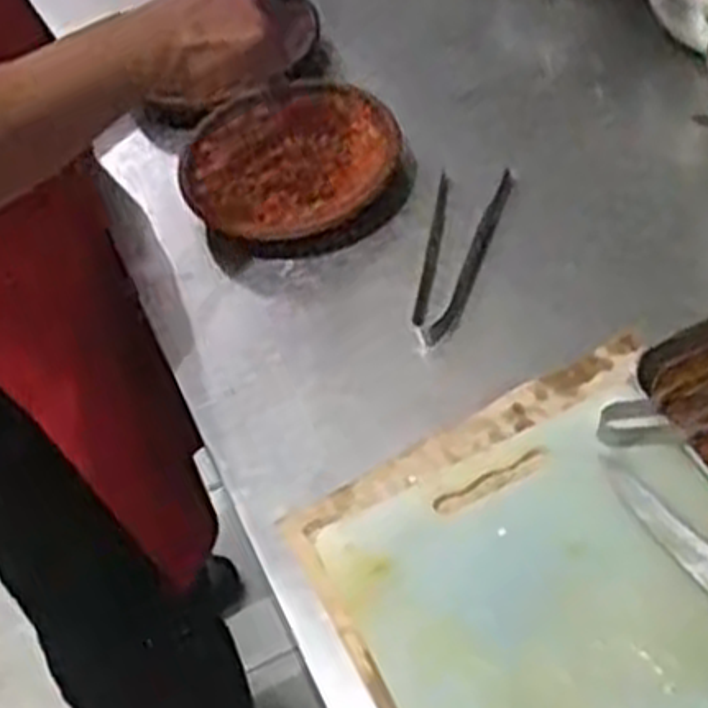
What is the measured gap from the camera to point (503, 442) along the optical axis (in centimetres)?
78.6

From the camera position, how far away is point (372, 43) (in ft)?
3.602

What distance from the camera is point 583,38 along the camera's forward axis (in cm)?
104.6

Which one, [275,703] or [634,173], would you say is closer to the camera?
[634,173]

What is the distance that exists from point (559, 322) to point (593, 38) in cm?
32.3

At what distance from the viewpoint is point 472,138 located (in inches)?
38.15

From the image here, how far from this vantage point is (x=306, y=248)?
0.913 meters

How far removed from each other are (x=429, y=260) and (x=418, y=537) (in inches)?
9.35

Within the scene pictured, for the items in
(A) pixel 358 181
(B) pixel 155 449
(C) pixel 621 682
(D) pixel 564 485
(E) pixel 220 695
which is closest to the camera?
(C) pixel 621 682

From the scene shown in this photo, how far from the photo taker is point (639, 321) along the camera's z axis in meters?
0.838

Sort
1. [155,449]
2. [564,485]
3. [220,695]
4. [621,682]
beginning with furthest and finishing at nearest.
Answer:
[220,695]
[155,449]
[564,485]
[621,682]

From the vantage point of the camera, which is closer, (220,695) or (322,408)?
(322,408)

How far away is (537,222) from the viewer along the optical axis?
0.914m

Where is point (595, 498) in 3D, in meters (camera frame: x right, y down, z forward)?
(0.147, 0.088, 0.740)

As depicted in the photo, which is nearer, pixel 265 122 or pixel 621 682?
pixel 621 682

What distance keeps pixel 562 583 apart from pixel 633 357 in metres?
0.176

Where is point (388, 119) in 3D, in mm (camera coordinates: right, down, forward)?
(27, -186, 968)

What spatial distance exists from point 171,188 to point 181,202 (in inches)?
0.89

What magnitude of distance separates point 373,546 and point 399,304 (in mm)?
199

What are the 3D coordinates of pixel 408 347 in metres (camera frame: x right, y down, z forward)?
(0.038, -0.005, 0.849)

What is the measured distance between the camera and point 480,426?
0.797m

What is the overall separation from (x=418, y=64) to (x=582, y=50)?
14.3 cm

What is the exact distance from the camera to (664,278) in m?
0.871
